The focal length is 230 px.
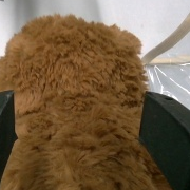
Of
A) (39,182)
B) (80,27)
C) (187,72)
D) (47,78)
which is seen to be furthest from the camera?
(187,72)

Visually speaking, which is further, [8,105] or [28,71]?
[28,71]

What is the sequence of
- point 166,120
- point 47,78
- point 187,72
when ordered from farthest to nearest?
point 187,72
point 47,78
point 166,120

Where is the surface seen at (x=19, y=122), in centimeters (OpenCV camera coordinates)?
(-4.9, 1.8, 14.3)

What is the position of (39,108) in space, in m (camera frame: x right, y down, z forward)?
(-0.036, 0.008, 0.144)

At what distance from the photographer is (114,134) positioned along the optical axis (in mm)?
140

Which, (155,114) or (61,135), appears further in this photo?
(61,135)

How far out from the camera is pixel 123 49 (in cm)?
18.3

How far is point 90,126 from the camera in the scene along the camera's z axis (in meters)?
0.139

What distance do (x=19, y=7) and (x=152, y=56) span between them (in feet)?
0.673

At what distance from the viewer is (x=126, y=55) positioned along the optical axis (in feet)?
0.595

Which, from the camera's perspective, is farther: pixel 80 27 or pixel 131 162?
pixel 80 27

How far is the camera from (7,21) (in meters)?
0.318

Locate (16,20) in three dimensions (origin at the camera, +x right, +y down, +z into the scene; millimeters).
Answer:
(-115, -110, 321)

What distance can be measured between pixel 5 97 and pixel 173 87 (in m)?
0.248

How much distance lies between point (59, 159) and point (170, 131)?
0.067 meters

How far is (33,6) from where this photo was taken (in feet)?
1.101

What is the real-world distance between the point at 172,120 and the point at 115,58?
0.094 meters

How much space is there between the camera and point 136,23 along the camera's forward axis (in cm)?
34.1

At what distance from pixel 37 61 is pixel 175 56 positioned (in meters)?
0.225

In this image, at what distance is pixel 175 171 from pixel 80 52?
0.100 m

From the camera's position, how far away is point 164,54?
322mm

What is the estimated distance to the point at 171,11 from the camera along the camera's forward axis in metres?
0.359
